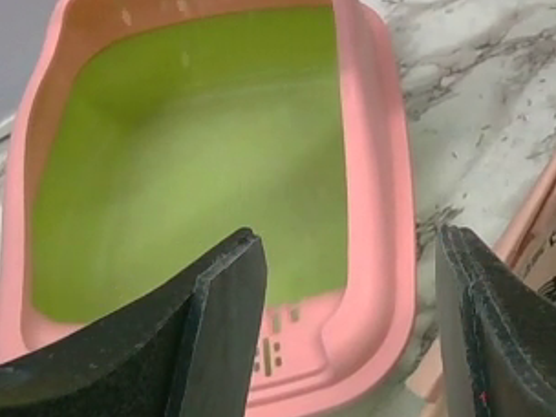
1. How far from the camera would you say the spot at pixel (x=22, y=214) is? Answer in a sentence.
From where the picture was taken, the spot at pixel (x=22, y=214) is about 497 mm away.
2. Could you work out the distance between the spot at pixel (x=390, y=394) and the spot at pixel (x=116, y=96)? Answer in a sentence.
As the crow flies, the spot at pixel (x=390, y=394) to the spot at pixel (x=116, y=96) is 355 mm.
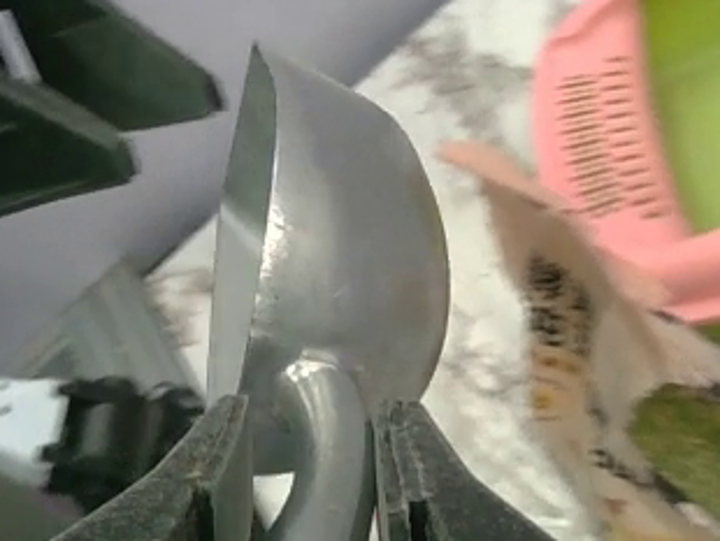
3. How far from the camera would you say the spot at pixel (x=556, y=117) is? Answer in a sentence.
From where the picture was taken, the spot at pixel (x=556, y=117) is about 611 mm away.
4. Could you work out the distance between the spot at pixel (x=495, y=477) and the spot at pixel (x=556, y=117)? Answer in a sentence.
As the crow flies, the spot at pixel (x=495, y=477) to the spot at pixel (x=556, y=117) is 242 mm.
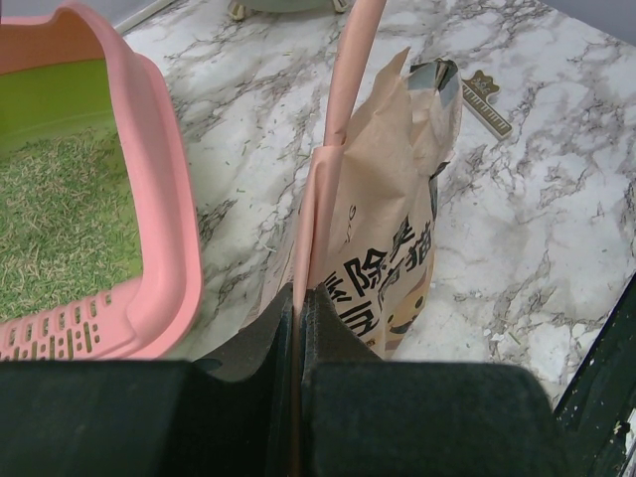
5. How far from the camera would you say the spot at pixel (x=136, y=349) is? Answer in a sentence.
From where the picture was taken, the spot at pixel (x=136, y=349) is about 284 mm away.
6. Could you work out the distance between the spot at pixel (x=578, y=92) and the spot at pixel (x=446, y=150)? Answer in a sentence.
As the crow flies, the spot at pixel (x=578, y=92) to the spot at pixel (x=446, y=150) is 409 mm.
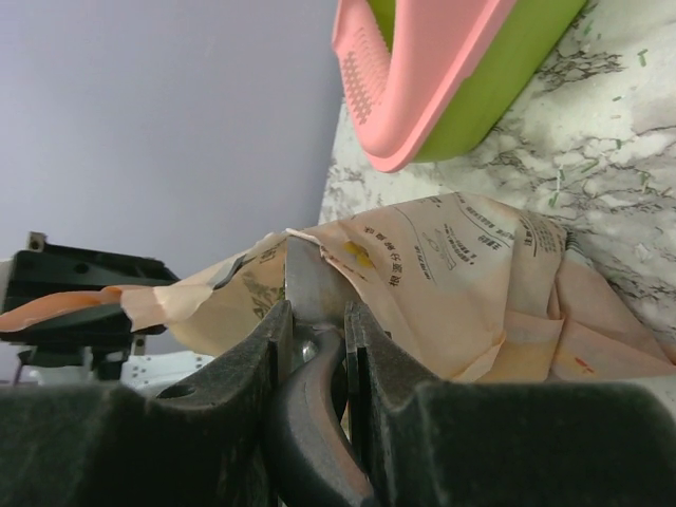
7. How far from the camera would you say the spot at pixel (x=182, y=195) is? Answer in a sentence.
From where the picture was taken, the spot at pixel (x=182, y=195) is about 763 mm away.
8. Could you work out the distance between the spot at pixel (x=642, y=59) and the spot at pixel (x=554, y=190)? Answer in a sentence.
As the crow flies, the spot at pixel (x=642, y=59) to the spot at pixel (x=554, y=190) is 91 mm.
